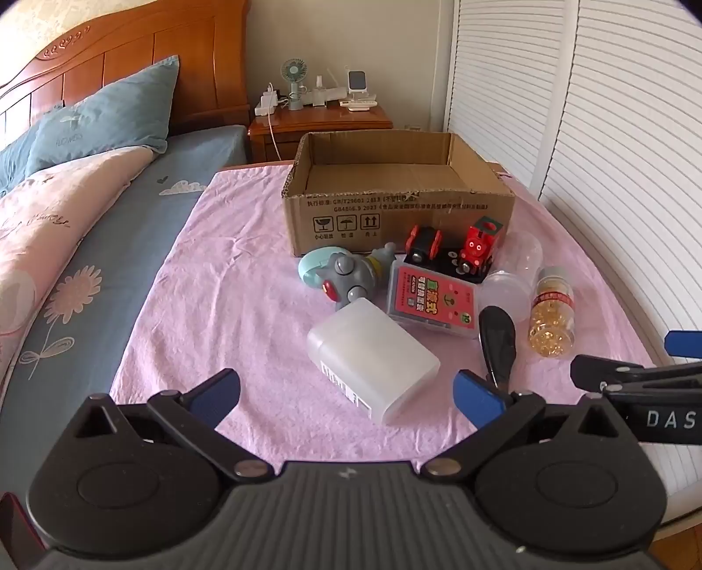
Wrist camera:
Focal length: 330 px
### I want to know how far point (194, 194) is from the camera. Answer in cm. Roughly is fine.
approximately 68 cm

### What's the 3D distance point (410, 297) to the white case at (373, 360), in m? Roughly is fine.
approximately 0.08 m

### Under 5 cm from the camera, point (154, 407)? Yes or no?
no

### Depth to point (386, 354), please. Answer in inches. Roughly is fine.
approximately 9 in

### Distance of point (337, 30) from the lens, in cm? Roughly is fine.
approximately 100 cm

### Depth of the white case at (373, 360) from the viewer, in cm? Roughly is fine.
approximately 22 cm

